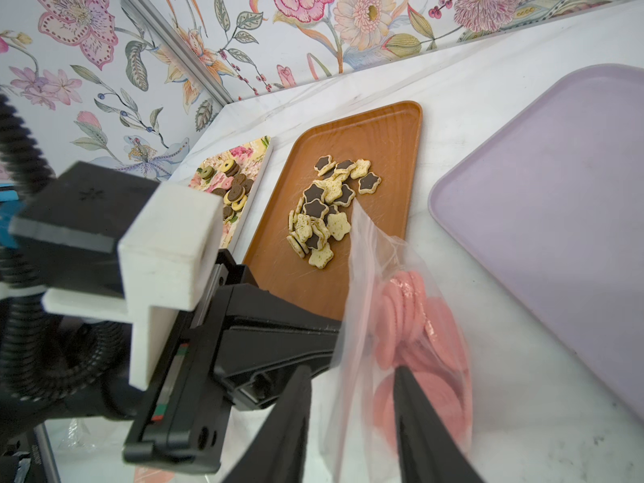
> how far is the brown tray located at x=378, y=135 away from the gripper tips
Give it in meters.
approx. 0.344 meters
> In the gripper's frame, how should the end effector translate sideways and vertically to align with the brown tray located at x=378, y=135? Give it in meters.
0.034 meters right, 0.030 meters up
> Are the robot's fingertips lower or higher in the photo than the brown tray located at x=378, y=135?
lower
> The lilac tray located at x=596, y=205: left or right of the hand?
right
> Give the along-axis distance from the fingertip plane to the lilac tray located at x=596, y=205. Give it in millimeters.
approx. 138 millimeters
